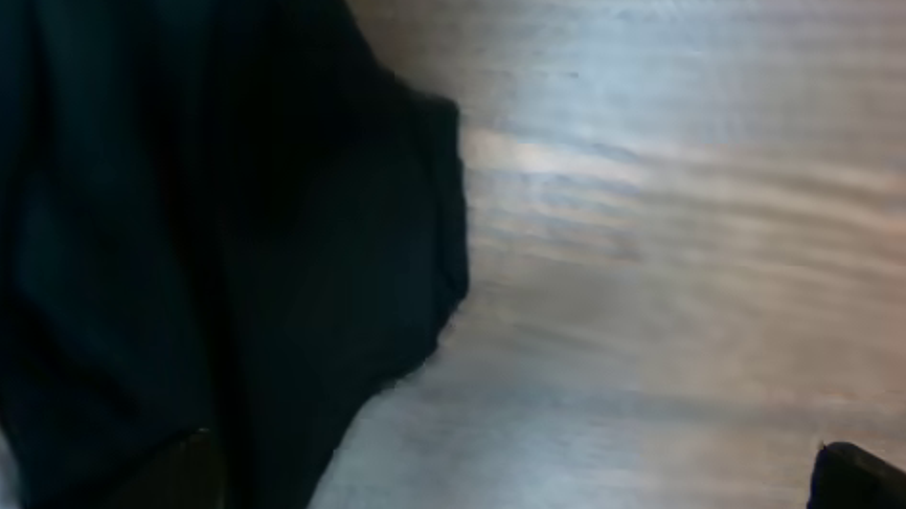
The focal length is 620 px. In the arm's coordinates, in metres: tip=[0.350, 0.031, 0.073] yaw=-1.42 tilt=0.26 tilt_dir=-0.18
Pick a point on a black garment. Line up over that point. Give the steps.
Black garment: at (186, 207)
Spot straight below the gripper: (491, 305)
Gap right in the image ≈ -0.073 m
Gap up in the image ≈ 0.029 m
Image right, in the arm's axes = (cos(yaw), sin(yaw)) = (cos(-1.42), sin(-1.42)) = (0.150, -0.989)
Image up, in the arm's axes = (-sin(yaw), cos(yaw)) = (0.989, 0.150)
Move = gap right × image right + gap up × image up = -0.073 × (0.150, -0.989) + 0.029 × (0.989, 0.150) = (0.018, 0.077) m
New position = tip + move = (0.350, 0.031) + (0.018, 0.077) = (0.368, 0.108) m
Length of the move = √(0.018² + 0.077²) = 0.079 m
Lined up to begin with (within 0.02 m)? 0.079 ≥ 0.02, so no
